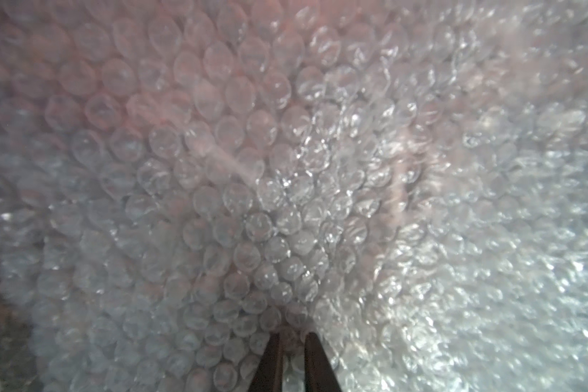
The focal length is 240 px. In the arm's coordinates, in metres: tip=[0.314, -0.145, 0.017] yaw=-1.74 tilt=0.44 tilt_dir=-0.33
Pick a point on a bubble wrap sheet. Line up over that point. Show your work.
Bubble wrap sheet: pixel (366, 173)
Where the gripper would land: (292, 342)
Error right in the picture ≈ 0.028 m
Error up in the picture ≈ 0.064 m
Picture right, in the arm's axes = (cos(yaw), sin(yaw)) = (cos(-1.74), sin(-1.74)) = (-0.168, -0.986)
Picture up, in the arm's axes = (-sin(yaw), cos(yaw)) = (0.986, -0.168)
Move = error right × picture right + error up × picture up = 0.028 × (-0.168, -0.986) + 0.064 × (0.986, -0.168) = (0.058, -0.038) m
New position = tip + move = (0.314, -0.145) + (0.058, -0.038) = (0.372, -0.183) m
Length of the move = √(0.058² + (-0.038)²) = 0.069 m
Lined up before the move (within 0.02 m)? 0.069 ≥ 0.02, so no
